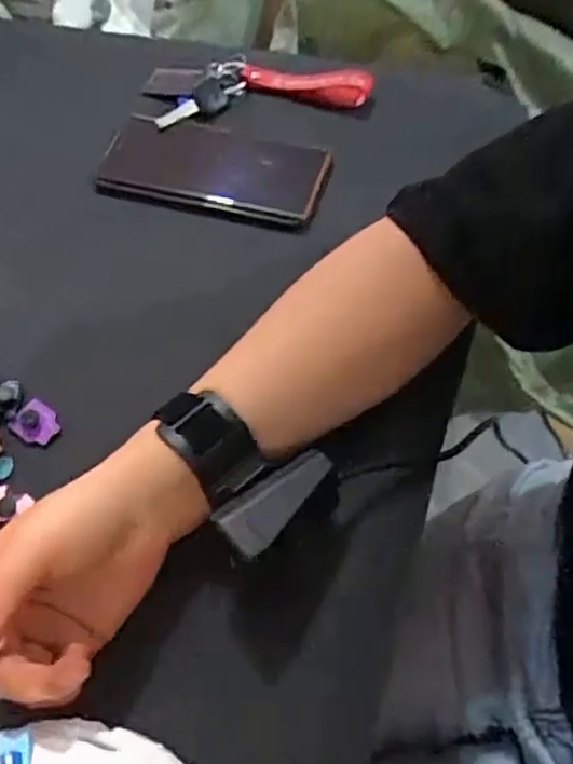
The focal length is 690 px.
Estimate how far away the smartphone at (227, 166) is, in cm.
49.4
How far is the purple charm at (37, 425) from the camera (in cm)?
41.0
